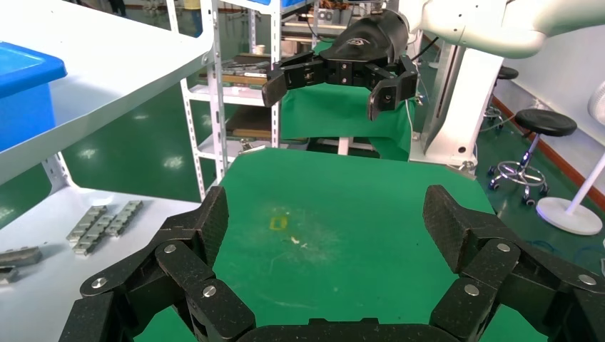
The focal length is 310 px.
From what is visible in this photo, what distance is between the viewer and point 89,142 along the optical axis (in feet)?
7.365

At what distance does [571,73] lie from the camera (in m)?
2.325

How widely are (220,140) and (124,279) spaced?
0.632 metres

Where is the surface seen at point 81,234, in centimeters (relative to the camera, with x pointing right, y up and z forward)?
(-41.7, -11.3, 57.9)

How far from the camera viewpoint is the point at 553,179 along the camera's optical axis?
7.507 feet

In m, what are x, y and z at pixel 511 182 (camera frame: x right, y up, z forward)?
(1.512, -0.058, 2.232)

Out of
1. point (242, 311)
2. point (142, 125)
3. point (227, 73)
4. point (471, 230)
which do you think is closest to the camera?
point (242, 311)

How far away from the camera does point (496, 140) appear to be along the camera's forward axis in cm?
273.0

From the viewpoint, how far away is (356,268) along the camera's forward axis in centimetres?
47.7

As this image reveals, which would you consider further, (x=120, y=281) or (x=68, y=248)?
(x=68, y=248)

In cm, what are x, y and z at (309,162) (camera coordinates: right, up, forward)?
(1.4, 2.7, 71.4)

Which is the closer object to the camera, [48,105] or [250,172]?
[48,105]

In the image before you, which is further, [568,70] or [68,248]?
[568,70]

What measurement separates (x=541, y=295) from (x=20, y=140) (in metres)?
0.403

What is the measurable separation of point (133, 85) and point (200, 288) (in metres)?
0.446

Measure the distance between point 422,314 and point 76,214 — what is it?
674 millimetres

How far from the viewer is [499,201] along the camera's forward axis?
205.2cm

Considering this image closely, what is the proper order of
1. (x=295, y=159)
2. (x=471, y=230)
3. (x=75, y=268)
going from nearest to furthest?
(x=471, y=230), (x=75, y=268), (x=295, y=159)

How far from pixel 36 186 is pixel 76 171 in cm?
22.3

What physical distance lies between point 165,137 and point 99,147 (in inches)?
17.65

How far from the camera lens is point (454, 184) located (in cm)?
69.9

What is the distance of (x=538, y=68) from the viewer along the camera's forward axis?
2677 mm

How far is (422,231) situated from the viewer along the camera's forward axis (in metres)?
0.556
